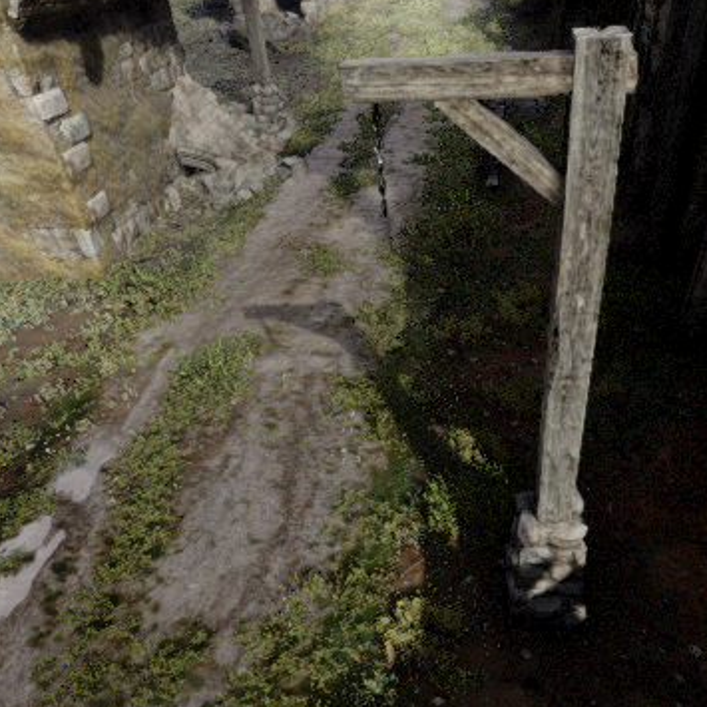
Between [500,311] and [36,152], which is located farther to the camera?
[36,152]

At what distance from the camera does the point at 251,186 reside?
582 inches

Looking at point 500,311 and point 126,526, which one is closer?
point 126,526

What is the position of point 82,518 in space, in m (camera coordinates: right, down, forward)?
(-2.95, 1.88, 7.43)

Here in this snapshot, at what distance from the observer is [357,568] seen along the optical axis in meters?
6.31

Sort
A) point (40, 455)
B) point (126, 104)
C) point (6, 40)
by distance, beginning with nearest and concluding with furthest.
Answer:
point (40, 455), point (6, 40), point (126, 104)

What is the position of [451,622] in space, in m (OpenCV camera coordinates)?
(0.94, 2.56, 5.77)

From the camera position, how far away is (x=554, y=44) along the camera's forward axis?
20.1m

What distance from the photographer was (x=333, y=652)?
569 cm

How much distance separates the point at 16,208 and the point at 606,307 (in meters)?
9.91

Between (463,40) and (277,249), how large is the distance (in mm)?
14961

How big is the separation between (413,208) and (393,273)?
2524 mm

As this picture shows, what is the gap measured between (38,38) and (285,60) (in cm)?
1416

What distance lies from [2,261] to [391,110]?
10.5m

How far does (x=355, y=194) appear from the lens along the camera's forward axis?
14.1 meters

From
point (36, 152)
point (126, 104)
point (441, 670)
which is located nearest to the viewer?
point (441, 670)

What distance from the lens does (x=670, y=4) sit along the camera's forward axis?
11.5 m

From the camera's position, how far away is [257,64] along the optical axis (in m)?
17.0

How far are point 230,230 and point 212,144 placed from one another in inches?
134

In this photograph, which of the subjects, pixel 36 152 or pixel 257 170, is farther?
pixel 257 170

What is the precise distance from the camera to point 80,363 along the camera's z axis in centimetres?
1018

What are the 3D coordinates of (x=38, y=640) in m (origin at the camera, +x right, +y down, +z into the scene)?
(-2.91, 2.73, 6.24)

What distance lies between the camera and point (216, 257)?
1259 cm
